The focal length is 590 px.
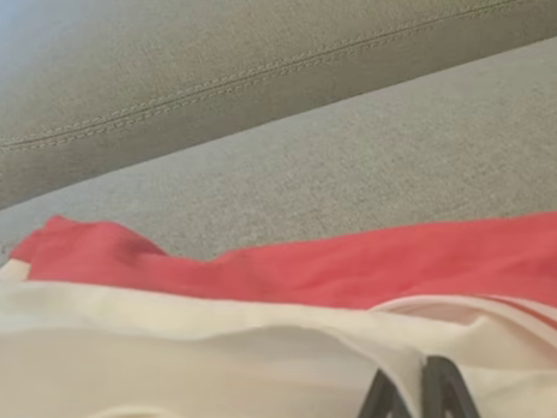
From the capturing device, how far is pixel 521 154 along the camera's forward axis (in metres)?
0.209

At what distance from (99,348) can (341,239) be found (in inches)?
3.05

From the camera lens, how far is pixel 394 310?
0.123 m

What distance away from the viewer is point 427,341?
10.7 cm

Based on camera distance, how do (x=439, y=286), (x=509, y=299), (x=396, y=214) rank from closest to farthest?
1. (x=509, y=299)
2. (x=439, y=286)
3. (x=396, y=214)

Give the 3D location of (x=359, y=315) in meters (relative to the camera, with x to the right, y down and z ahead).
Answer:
(0.015, 0.020, 0.113)

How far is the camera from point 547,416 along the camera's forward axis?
9.2 cm

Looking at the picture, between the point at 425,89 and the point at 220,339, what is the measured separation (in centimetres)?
20.1

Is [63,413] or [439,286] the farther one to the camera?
[439,286]

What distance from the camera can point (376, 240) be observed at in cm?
16.9

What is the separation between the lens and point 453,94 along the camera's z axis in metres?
0.269

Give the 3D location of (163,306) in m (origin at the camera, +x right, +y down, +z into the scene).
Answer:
(-0.024, 0.021, 0.130)

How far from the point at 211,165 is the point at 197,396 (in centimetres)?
16.7

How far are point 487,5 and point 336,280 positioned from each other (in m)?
0.394

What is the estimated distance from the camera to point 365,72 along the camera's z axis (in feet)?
1.516

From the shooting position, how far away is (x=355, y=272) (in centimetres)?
16.0

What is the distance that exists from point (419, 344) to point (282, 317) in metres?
0.027

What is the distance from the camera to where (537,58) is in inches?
11.27

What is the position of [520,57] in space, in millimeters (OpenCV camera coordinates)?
(119, -77, 291)

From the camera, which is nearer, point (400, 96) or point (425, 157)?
point (425, 157)

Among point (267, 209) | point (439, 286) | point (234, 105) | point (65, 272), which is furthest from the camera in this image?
point (234, 105)

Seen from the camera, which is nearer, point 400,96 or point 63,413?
point 63,413

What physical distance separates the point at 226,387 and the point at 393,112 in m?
0.186
